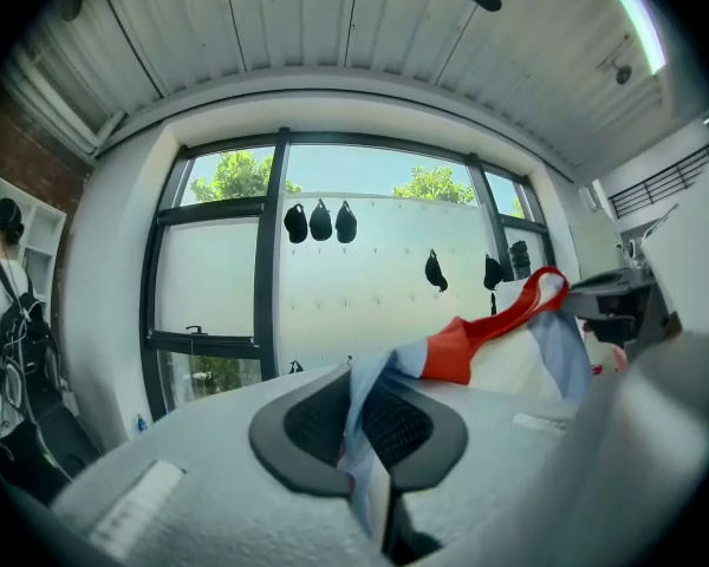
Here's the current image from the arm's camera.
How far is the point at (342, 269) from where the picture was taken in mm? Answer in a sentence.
The estimated depth of the point at (342, 269) from the camera is 1035mm.
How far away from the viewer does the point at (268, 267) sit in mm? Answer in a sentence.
The point at (268, 267) has a depth from the camera of 884mm.
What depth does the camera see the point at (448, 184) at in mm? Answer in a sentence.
By my estimate, the point at (448, 184) is 1277mm from the camera.
